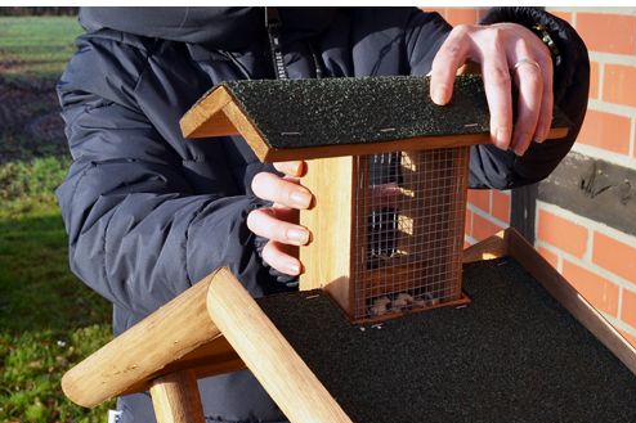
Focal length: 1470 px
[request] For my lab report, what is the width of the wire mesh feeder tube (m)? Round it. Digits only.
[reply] 0.08
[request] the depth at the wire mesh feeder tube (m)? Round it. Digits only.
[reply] 1.08
